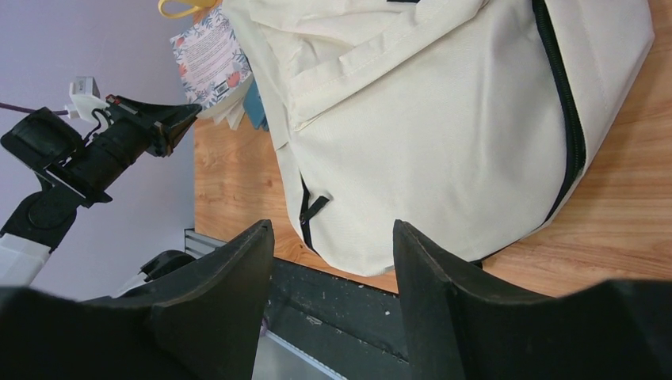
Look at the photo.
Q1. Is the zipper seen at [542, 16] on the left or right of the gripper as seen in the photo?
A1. right

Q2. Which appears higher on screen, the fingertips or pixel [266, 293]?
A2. the fingertips

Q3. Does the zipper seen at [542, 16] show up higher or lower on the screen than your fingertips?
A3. higher

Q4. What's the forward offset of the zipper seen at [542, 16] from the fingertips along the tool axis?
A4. about 136 millimeters

